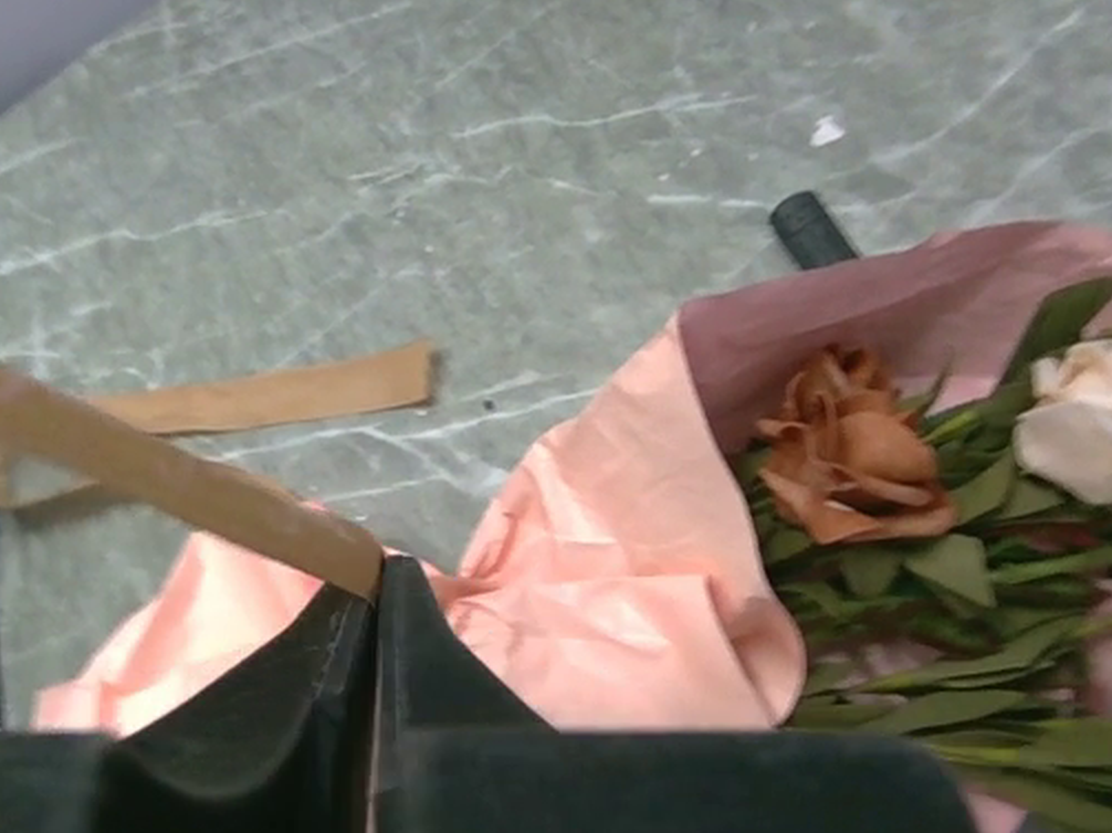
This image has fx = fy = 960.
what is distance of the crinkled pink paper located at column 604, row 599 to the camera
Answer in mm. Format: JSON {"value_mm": 287}
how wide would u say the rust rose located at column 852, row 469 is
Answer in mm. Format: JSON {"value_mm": 38}
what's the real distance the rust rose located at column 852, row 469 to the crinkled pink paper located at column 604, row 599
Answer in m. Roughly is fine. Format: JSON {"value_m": 0.08}
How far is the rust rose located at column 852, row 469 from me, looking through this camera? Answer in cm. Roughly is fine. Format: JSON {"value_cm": 24}
